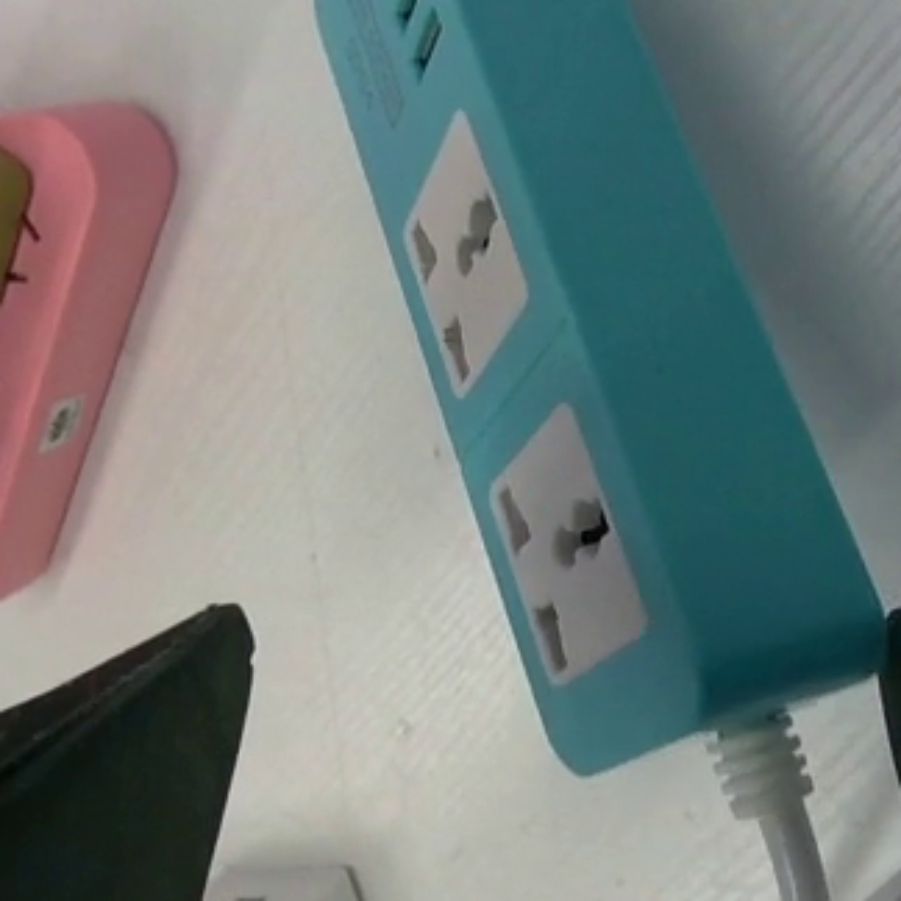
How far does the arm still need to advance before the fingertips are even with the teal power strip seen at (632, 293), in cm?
3.3

